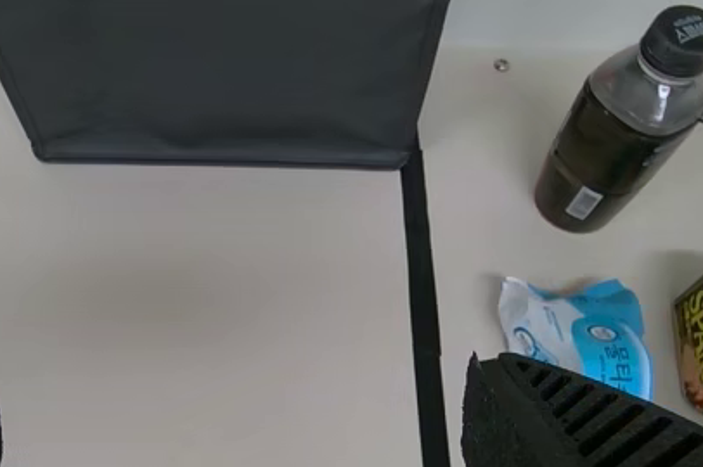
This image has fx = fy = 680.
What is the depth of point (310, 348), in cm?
47.9
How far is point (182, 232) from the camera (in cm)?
51.8
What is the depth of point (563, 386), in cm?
10.2
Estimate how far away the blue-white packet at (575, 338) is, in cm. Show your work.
Real size ≈ 8.1 cm
Edge pixels: (507, 337), (640, 340)
Size in pixels = √((640 - 507)² + (340 - 337)²) = 133 px
Distance = focal length × real size / size in pixels = 680 × 8.1 / 133 = 41.4 cm
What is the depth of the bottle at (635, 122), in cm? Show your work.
Real size ≈ 7.3 cm
Edge pixels: (587, 79), (671, 153)
Size in pixels = √((671 - 587)² + (153 - 79)²) = 112 px
Distance = focal length × real size / size in pixels = 680 × 7.3 / 112 = 44.3 cm
